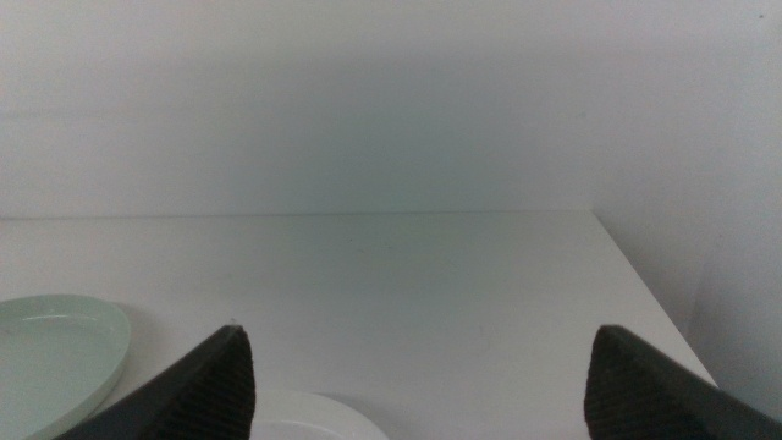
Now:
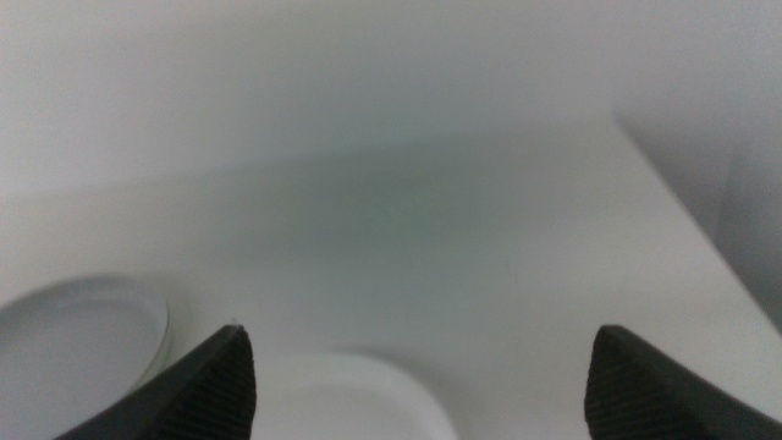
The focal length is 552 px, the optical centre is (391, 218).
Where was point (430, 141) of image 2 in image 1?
[416, 220]
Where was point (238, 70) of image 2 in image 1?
[244, 132]
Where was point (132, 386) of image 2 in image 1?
[77, 400]
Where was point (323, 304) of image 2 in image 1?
[290, 349]
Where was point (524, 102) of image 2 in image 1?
[508, 199]
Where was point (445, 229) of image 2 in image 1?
[422, 295]
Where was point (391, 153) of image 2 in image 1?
[377, 226]
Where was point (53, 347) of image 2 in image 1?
[1, 358]
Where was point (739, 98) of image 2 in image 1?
[708, 222]
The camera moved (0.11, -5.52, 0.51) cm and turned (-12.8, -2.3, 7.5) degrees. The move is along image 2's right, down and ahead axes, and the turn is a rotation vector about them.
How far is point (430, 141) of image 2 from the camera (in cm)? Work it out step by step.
In image 1: (416, 220)
Lens distortion: small
Without the rotation = (416, 220) rotated by (12.8, 2.3, -7.5) degrees = (431, 90)
Parallax in y = 90 - 141 = -51 px
Pixels from centre = 90 - 218 = -128 px
Depth = (focal length * move down - pixels from centre * move ahead) / parallax = (552 * (-5.52) - (-128) * 0.51) / (-51) = (-3047.04 - (-65.28)) / (-51) = -2981.76 / (-51) = 58.5 cm
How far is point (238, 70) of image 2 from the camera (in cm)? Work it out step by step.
In image 1: (244, 132)
Lens distortion: small
Without the rotation = (244, 132) rotated by (12.8, 2.3, -7.5) degrees = (241, 21)
Parallax in y = 21 - 70 = -49 px
Pixels from centre = 21 - 218 = -197 px
Depth = (focal length * move down - pixels from centre * move ahead) / parallax = (552 * (-5.52) - (-197) * 0.51) / (-49) = (-3047.04 - (-100.47)) / (-49) = -2946.57 / (-49) = 60.1 cm
